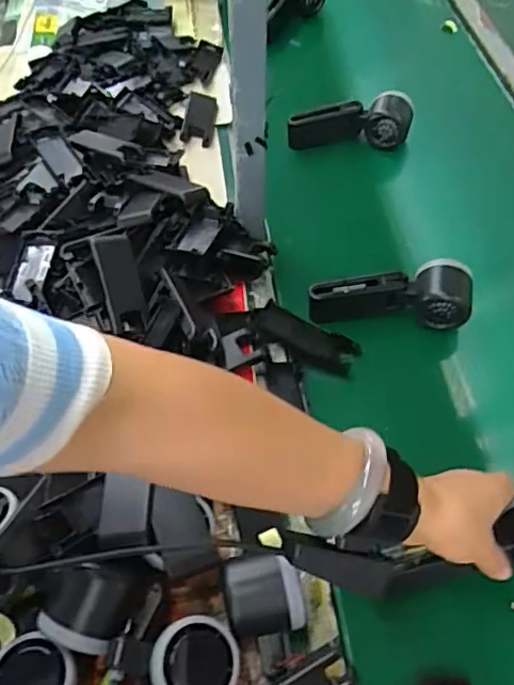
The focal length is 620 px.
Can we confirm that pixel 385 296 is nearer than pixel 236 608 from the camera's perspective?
No

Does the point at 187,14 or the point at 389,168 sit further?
the point at 187,14

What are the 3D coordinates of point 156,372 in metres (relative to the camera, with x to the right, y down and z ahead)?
(-0.051, 0.015, 0.310)

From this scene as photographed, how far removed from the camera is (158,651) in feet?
1.313

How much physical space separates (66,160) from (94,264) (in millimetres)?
214

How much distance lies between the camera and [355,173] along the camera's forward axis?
2.815 feet

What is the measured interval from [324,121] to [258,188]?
0.224 metres

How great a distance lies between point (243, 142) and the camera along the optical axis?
1.926 ft

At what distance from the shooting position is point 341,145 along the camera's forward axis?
832 mm

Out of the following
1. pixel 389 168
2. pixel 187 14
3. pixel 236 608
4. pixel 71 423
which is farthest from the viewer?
pixel 187 14

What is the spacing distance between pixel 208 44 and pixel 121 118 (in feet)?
0.781

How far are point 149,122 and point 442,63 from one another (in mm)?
665

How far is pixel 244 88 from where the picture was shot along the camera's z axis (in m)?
0.542

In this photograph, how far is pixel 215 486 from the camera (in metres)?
0.334

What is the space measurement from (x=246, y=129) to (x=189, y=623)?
0.422 m

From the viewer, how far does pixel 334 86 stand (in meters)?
1.088

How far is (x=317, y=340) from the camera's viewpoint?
631 millimetres

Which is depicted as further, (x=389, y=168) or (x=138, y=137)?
(x=389, y=168)

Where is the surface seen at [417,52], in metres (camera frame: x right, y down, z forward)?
(0.301, -0.543, 1.159)

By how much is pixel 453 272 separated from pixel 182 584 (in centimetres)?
38.4

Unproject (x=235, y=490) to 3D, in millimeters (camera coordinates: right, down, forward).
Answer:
(-12, 81, 338)

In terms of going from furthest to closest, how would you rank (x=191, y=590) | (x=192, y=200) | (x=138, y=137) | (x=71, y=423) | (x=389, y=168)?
(x=389, y=168) → (x=138, y=137) → (x=192, y=200) → (x=191, y=590) → (x=71, y=423)

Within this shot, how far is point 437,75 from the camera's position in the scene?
3.831ft
